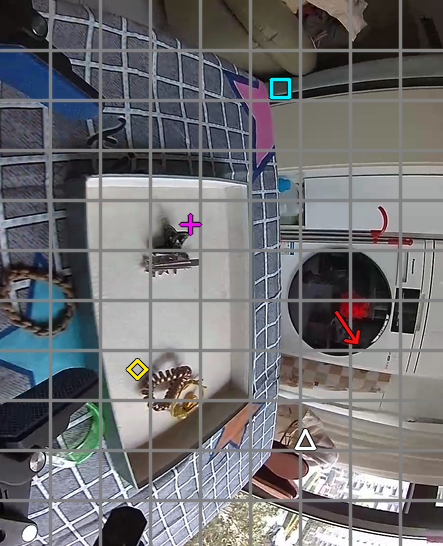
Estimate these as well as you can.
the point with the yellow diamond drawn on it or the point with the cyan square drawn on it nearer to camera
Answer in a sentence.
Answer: That's the point with the yellow diamond drawn on it.
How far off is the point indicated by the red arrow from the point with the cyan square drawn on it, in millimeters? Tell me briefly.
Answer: 1126 mm or so.
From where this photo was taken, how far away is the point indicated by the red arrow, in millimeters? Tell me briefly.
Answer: About 1241 mm from the camera.
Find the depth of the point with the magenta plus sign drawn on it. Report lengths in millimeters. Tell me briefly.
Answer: Roughly 305 mm.
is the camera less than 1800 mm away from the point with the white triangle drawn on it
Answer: Yes
